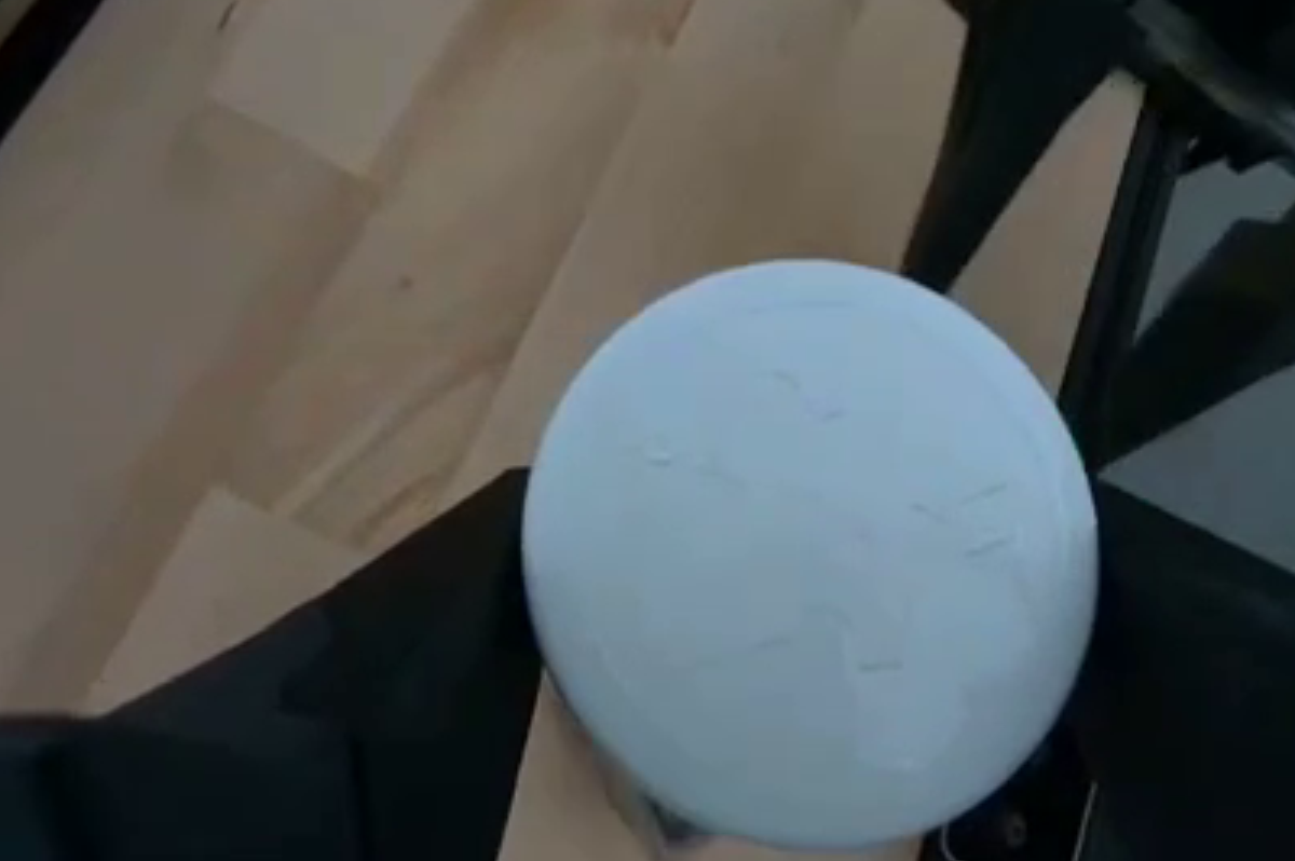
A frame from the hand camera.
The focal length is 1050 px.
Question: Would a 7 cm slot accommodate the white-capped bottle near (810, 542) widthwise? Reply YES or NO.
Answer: YES

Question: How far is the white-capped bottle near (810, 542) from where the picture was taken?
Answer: 8.6 cm

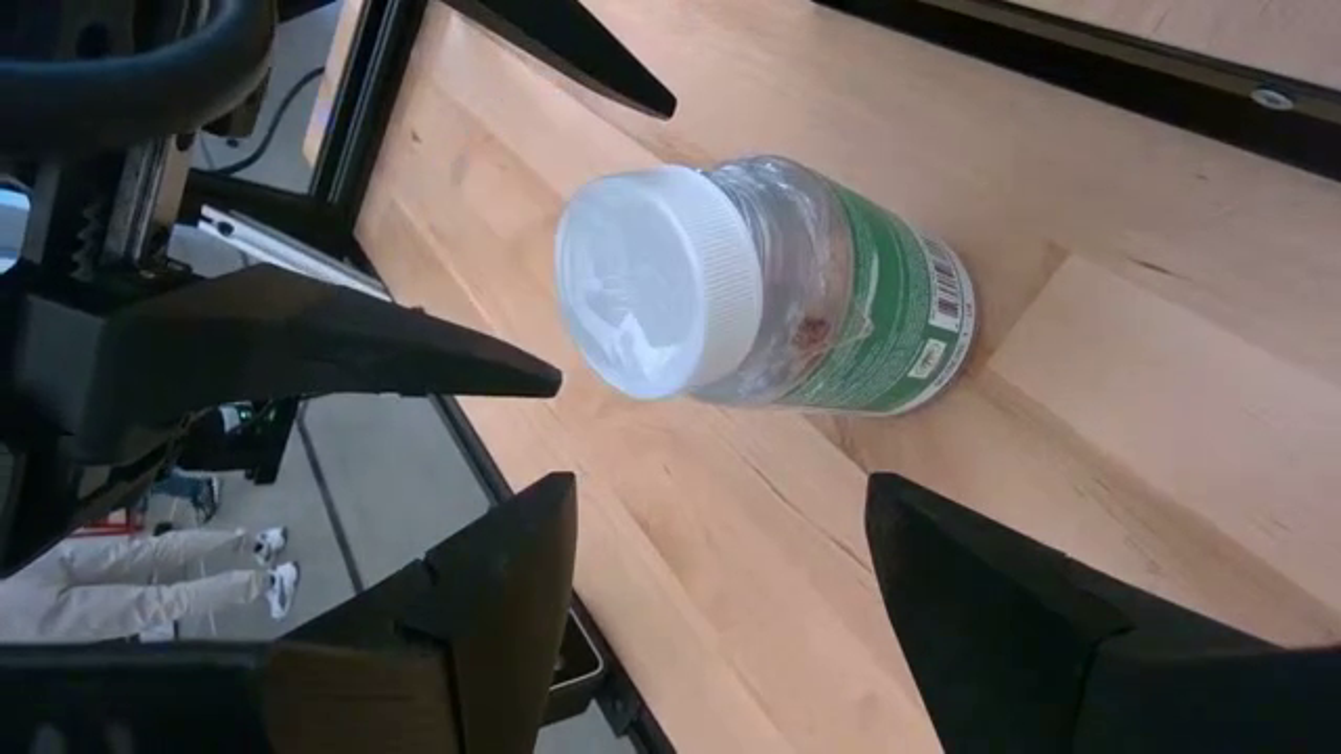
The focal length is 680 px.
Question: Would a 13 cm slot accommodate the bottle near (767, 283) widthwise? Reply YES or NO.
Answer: YES

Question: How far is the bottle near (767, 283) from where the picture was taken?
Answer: 13.9 cm

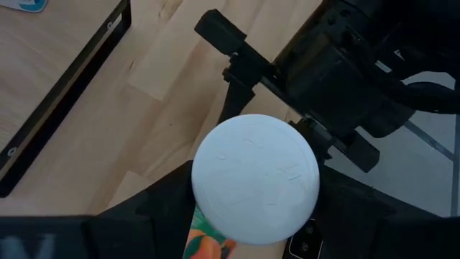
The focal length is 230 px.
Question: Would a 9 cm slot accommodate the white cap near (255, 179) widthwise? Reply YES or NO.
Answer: YES

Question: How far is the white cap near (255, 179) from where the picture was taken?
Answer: 8.6 cm

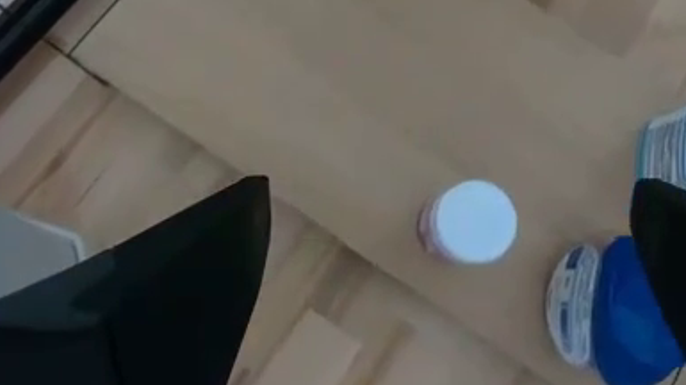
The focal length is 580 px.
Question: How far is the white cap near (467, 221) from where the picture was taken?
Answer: 26.6 cm

